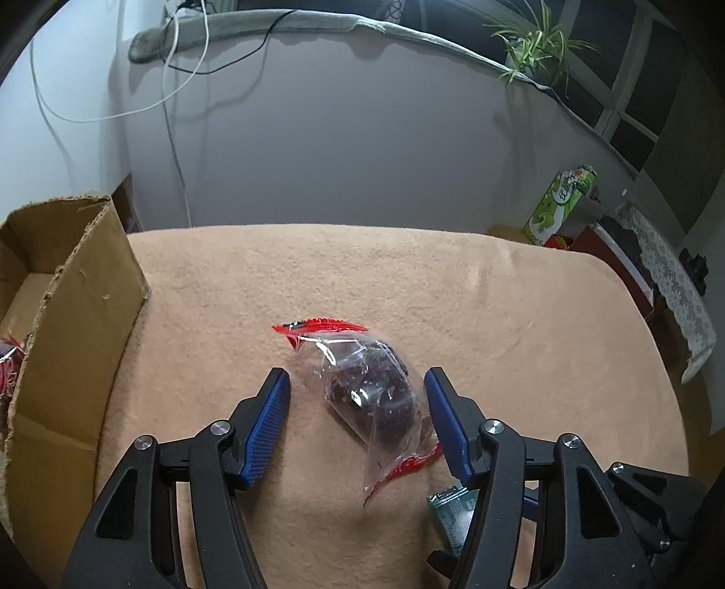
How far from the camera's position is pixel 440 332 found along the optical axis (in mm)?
156

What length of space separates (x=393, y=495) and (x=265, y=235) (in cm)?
16.7

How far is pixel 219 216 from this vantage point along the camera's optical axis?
0.57m

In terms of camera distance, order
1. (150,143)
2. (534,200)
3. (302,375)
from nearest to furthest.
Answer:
(302,375)
(150,143)
(534,200)

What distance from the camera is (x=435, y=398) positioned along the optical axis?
10.0 cm

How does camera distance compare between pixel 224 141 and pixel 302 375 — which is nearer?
pixel 302 375

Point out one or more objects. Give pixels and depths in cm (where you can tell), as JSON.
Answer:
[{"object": "open cardboard box", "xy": [68, 317]}, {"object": "green carton", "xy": [560, 205], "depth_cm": 61.4}, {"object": "peach-coloured cloth", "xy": [520, 293], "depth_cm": 19.4}]

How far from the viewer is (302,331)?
12.3cm

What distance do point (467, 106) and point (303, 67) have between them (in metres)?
0.34

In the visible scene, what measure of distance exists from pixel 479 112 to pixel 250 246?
580 mm

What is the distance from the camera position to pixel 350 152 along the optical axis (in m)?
0.51

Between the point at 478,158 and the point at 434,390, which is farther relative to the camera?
the point at 478,158

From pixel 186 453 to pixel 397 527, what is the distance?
0.09 metres

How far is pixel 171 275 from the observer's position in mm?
141

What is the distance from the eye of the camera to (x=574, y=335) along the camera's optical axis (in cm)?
18.2

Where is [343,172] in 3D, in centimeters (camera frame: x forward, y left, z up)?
(55.1, 2.9, 27.4)

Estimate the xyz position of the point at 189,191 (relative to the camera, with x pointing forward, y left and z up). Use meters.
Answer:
(0.504, 0.374, 0.244)

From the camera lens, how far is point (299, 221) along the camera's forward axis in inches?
24.84
